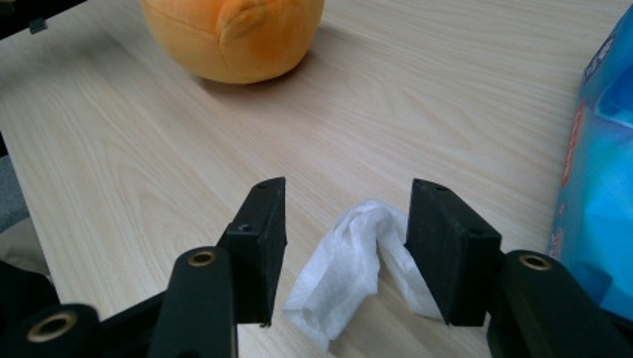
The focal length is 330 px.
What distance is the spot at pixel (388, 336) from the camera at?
It's roughly 0.146 meters from the lens.

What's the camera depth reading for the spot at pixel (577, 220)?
The depth is 0.114 meters.

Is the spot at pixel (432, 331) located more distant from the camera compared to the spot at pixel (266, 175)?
no

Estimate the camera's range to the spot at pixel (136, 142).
The spot at pixel (136, 142) sits about 0.263 meters away.

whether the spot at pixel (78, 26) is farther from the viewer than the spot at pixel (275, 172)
yes

